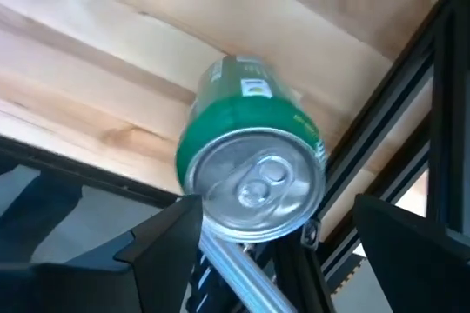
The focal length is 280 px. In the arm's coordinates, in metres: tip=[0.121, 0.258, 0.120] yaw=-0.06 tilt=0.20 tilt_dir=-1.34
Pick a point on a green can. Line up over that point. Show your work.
Green can: pixel (250, 177)
Going straight down, the gripper lands at: (280, 193)
Offset right in the image ~ -0.012 m
Offset up in the image ~ 0.007 m
Image right, in the arm's axes = (cos(yaw), sin(yaw)) = (cos(-0.06), sin(-0.06)) = (0.998, -0.060)
Image up, in the arm's axes = (-sin(yaw), cos(yaw)) = (0.060, 0.998)
Move = offset right * image right + offset up * image up = -0.012 * (0.998, -0.060) + 0.007 * (0.060, 0.998) = (-0.012, 0.008) m
Target = tip + move = (0.121, 0.258) + (-0.012, 0.008) = (0.109, 0.266) m
Length of the move = sqrt((-0.012)**2 + 0.008**2) = 0.014 m
Lined up already (within 0.02 m)? 0.014 < 0.02, so yes
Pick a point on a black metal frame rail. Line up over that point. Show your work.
Black metal frame rail: pixel (459, 130)
Going straight down, the gripper lands at: (280, 193)
Offset right in the image ~ 0.096 m
Offset up in the image ~ 0.010 m
Image right, in the arm's axes = (cos(yaw), sin(yaw)) = (cos(-0.06), sin(-0.06)) = (0.998, -0.060)
Image up, in the arm's axes = (-sin(yaw), cos(yaw)) = (0.060, 0.998)
Move = offset right * image right + offset up * image up = 0.096 * (0.998, -0.060) + 0.010 * (0.060, 0.998) = (0.096, 0.004) m
Target = tip + move = (0.121, 0.258) + (0.096, 0.004) = (0.217, 0.262) m
Length of the move = sqrt(0.096**2 + 0.004**2) = 0.096 m
Lined up already (within 0.02 m)? 0.096 >= 0.02, so no
